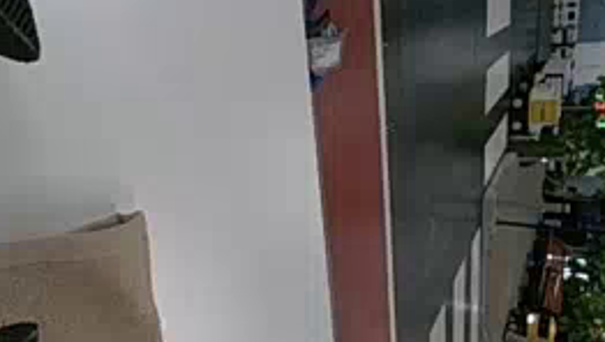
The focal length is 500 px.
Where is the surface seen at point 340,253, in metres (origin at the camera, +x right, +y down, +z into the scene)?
(0.201, 0.454, 2.796)

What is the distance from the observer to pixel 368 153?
10.188 ft

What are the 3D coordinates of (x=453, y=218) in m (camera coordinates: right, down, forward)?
(1.507, 0.485, 5.267)

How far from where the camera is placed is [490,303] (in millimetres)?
7359

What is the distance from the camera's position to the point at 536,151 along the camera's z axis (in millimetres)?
8370

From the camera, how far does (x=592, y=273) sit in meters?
11.534

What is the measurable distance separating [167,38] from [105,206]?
0.136 meters

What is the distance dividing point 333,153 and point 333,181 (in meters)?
0.146

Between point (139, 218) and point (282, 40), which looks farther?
point (282, 40)

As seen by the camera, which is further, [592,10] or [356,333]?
[592,10]

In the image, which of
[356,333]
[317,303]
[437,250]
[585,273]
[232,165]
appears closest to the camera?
[232,165]

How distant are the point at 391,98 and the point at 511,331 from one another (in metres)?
6.944

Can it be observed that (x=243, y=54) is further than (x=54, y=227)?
Yes

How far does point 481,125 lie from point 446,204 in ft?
5.723

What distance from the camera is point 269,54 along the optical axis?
49.3 cm

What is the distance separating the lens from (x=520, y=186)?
28.809 ft

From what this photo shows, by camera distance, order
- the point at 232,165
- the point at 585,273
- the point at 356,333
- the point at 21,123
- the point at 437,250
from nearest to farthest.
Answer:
the point at 21,123, the point at 232,165, the point at 356,333, the point at 437,250, the point at 585,273

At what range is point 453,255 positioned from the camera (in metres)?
5.359

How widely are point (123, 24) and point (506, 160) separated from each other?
8296 mm

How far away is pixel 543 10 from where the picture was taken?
11.585m

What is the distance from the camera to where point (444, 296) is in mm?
5113

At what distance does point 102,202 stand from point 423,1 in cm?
397.6

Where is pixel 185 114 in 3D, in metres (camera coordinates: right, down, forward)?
(-0.094, -0.045, 0.394)
